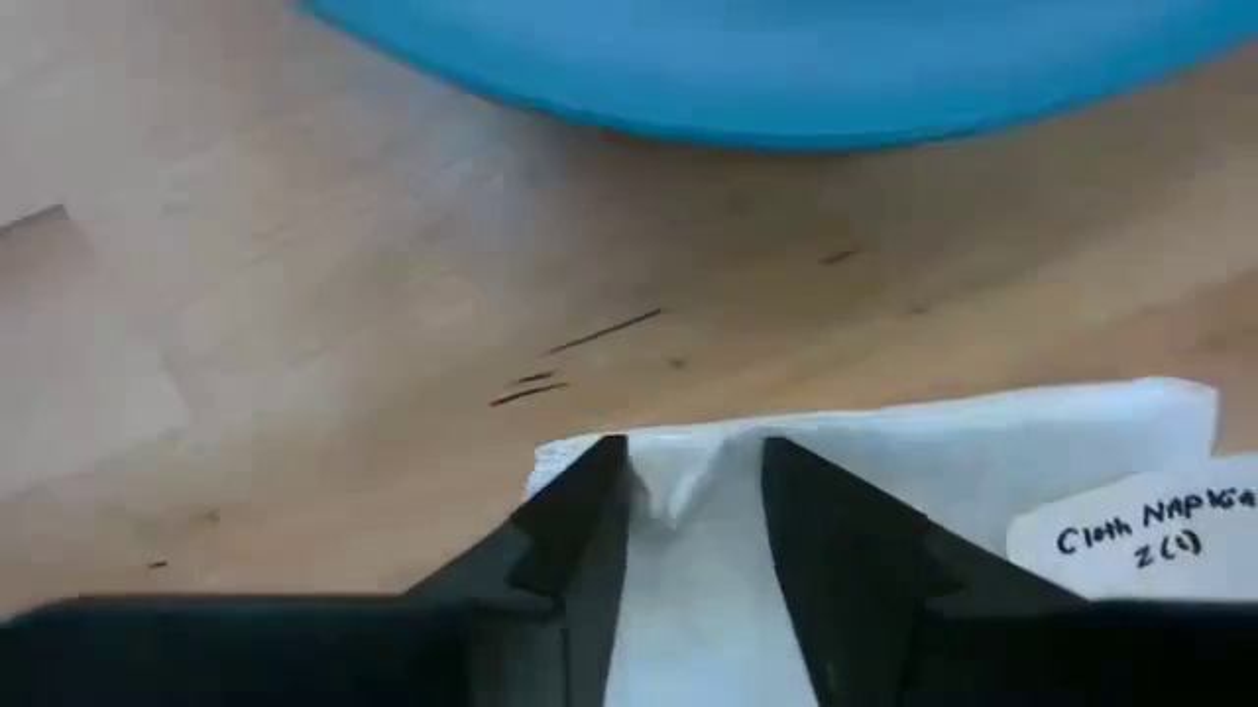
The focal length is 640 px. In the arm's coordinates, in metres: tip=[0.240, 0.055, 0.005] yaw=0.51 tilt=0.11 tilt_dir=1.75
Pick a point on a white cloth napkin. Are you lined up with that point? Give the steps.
White cloth napkin: pixel (979, 458)
Going straight down, the gripper lands at: (689, 460)
Gap right in the picture ≈ 0.051 m
Gap up in the picture ≈ 0.000 m
Picture right, in the arm's axes = (cos(yaw), sin(yaw)) = (cos(0.51), sin(0.51)) = (0.873, 0.488)
Picture up, in the arm's axes = (-sin(yaw), cos(yaw)) = (-0.488, 0.873)
Move = gap right × picture right + gap up × picture up = 0.051 × (0.873, 0.488) + 0.000 × (-0.488, 0.873) = (0.045, 0.025) m
New position = tip + move = (0.240, 0.055) + (0.045, 0.025) = (0.285, 0.080) m
Length of the move = √(0.045² + 0.025²) = 0.051 m
Lined up (within 0.02 m)? 0.051 ≥ 0.02, so no
